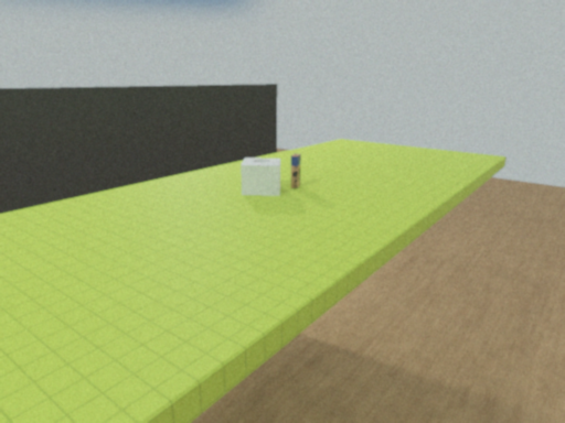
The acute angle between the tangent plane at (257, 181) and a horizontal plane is 90°.
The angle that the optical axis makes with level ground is 18°.
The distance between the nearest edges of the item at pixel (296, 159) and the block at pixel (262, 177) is 2.0 cm.
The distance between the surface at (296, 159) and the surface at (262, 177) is 8.0 cm.
